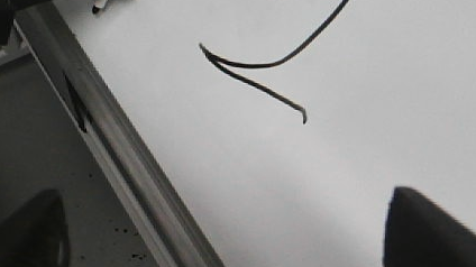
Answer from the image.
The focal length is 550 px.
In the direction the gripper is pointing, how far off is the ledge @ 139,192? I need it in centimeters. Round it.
Roughly 18 cm ahead of the tips.
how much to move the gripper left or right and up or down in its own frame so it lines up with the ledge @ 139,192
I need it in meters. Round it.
You'd move 0.05 m left and 0.10 m down.
